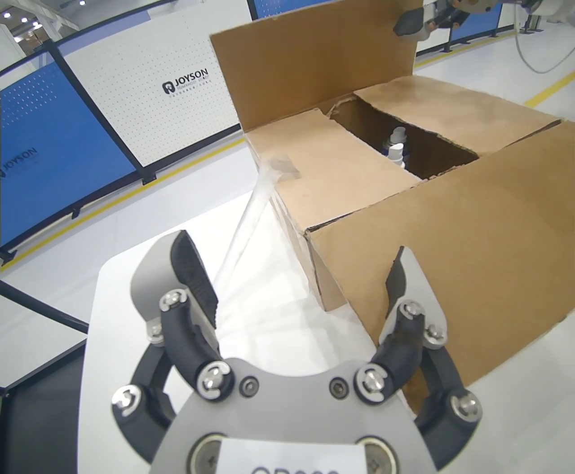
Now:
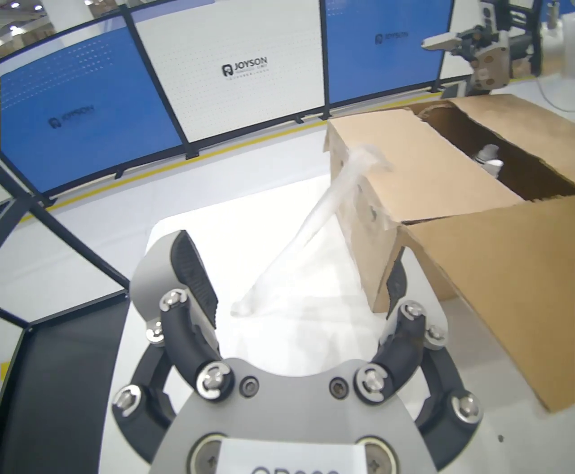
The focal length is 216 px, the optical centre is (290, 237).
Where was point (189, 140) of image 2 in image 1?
[143, 164]
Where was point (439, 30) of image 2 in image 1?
hidden
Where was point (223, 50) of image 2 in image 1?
[162, 68]
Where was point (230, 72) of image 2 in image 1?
[171, 90]
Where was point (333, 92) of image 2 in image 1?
hidden
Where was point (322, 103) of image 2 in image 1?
hidden
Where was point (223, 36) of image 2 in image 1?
[158, 54]
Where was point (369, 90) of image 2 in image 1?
hidden
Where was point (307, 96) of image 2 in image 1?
hidden
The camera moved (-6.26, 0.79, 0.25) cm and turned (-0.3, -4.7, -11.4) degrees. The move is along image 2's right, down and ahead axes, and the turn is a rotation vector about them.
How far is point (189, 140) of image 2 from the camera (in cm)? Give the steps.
Same point in image 1: (143, 164)
Lens distortion: too large to triangulate
Depth: about 201.7 cm
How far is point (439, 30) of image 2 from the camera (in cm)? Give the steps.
Same point in image 1: hidden, so can't triangulate
Depth: about 198.9 cm
